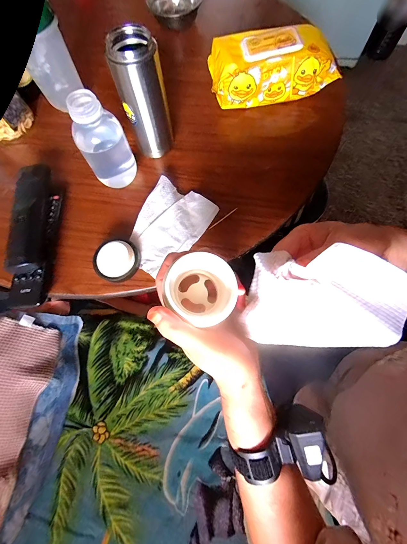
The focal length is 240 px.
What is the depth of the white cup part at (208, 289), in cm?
21.9
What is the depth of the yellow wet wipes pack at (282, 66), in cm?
44.6
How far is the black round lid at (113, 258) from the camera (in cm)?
35.3
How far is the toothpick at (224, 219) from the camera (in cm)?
38.1
